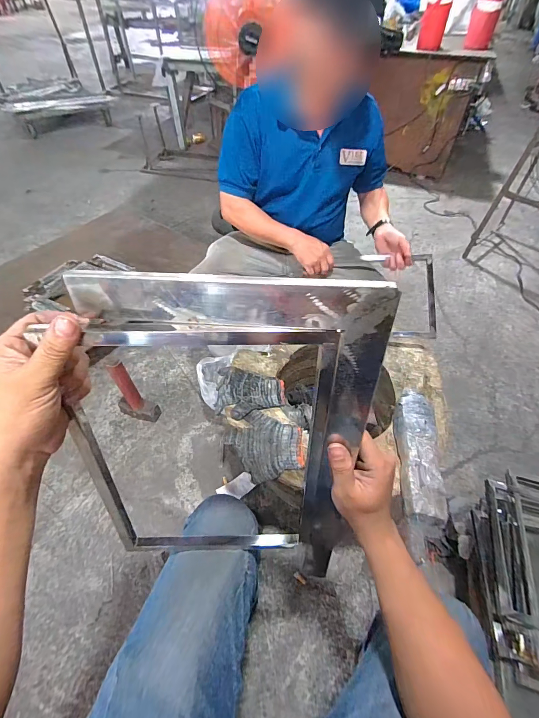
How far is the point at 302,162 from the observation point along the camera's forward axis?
0.921 m

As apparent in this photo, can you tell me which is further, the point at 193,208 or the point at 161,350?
the point at 193,208

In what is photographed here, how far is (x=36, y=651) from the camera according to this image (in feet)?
2.677

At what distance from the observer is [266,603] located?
0.872m

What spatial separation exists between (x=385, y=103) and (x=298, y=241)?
2059 mm

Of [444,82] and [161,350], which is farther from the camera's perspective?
[444,82]

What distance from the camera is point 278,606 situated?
870 millimetres

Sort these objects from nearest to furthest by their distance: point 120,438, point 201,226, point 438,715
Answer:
point 438,715, point 120,438, point 201,226

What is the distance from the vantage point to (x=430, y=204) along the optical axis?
227.2 centimetres

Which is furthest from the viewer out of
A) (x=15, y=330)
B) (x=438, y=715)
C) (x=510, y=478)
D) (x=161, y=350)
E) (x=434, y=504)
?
(x=161, y=350)

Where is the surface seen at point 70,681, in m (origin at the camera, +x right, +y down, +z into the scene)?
(-0.454, 0.738, 0.777)

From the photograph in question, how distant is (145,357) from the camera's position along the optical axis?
1.401 m

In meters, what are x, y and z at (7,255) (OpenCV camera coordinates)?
(-1.405, -0.556, 1.823)

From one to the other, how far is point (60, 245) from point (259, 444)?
4.938 ft

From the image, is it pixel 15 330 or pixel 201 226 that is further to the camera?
pixel 201 226

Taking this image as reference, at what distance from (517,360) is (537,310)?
1.470 ft

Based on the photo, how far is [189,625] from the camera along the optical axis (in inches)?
16.52

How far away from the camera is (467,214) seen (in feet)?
7.129

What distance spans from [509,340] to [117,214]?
1934 millimetres

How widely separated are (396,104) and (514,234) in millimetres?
1159

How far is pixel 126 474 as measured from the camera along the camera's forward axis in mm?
1091

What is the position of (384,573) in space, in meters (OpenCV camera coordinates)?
(0.127, 0.238, 0.376)

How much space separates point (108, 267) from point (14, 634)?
4.765ft
